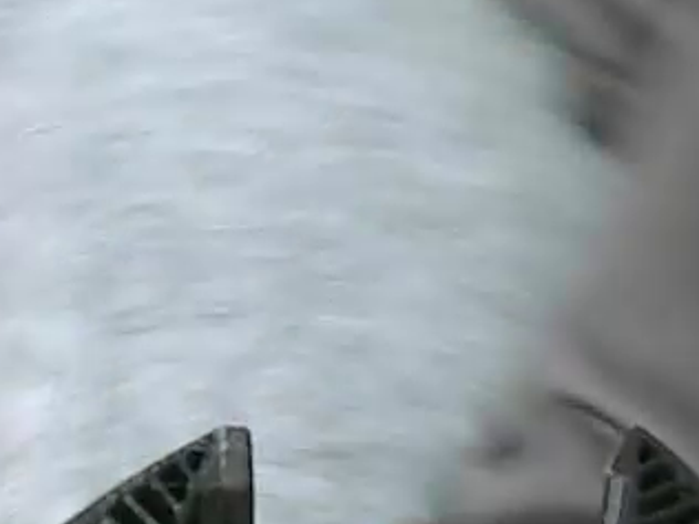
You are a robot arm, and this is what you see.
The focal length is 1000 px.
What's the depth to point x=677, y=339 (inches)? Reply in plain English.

Point x=677, y=339 sits 10.3 inches from the camera.

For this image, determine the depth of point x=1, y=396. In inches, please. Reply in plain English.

The depth at point x=1, y=396 is 10.5 inches.

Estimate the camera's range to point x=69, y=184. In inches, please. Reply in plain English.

The depth of point x=69, y=184 is 10.5 inches.

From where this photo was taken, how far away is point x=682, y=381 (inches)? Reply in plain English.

Point x=682, y=381 is at a depth of 10.2 inches.

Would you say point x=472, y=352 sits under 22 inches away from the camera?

yes

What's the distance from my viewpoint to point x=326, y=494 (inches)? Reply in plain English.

Measured from the camera, point x=326, y=494 is 10.3 inches away.

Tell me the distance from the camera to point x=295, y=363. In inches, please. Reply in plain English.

The camera sees point x=295, y=363 at a depth of 10.4 inches.

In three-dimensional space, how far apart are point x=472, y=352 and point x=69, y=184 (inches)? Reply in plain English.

The direct distance between point x=472, y=352 and point x=69, y=184 works out to 4.6 inches.

